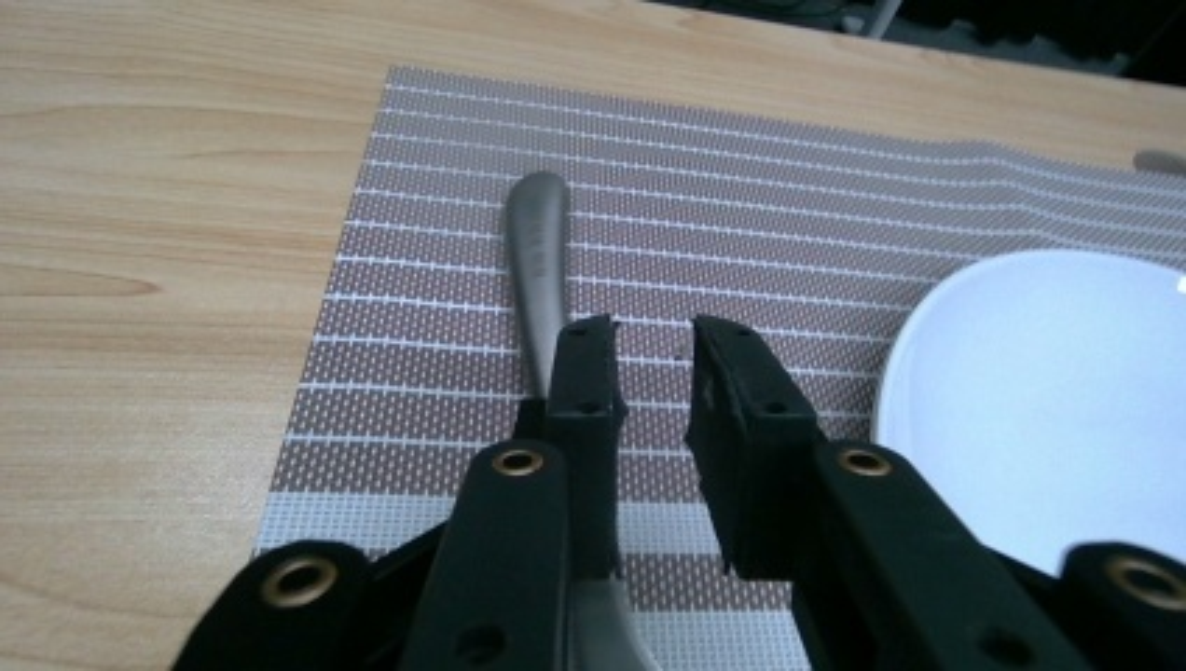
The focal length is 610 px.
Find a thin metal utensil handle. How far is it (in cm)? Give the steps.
Location: (538, 202)
Opposite edges: (514, 284), (564, 285)
Size in pixels = sqrt((564 - 514)^2 + (285 - 284)^2) = 50 px
Physical size: about 1.3 cm
Distance = focal length * physical size / size in pixels = 610 * 1.3 / 50 = 15.9 cm
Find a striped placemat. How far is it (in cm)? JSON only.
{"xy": [784, 227], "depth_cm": 19.7}
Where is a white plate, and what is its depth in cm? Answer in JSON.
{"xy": [1030, 412], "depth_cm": 16.3}
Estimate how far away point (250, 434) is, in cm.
12.8
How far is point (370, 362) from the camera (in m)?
0.142
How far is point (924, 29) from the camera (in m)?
1.825
